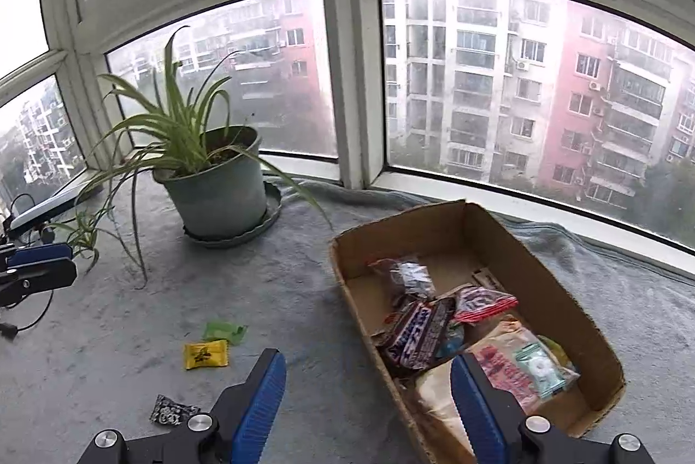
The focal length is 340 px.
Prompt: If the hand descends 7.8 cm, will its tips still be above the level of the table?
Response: yep

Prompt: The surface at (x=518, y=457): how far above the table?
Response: It's 19.0 cm up.

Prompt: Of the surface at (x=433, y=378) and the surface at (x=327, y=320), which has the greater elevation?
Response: The surface at (x=433, y=378) is higher.

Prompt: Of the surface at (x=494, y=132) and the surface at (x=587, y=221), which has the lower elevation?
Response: It's the surface at (x=587, y=221).

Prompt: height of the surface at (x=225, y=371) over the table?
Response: Its height is 0.0 cm.

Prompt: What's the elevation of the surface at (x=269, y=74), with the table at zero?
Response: Its height is 17.0 cm.

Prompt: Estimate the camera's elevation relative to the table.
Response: It's 26.9 cm up.

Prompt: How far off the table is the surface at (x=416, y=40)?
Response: It's 21.8 cm up.

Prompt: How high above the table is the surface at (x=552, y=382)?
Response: Its height is 6.2 cm.

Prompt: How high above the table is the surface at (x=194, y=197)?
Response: Its height is 8.4 cm.

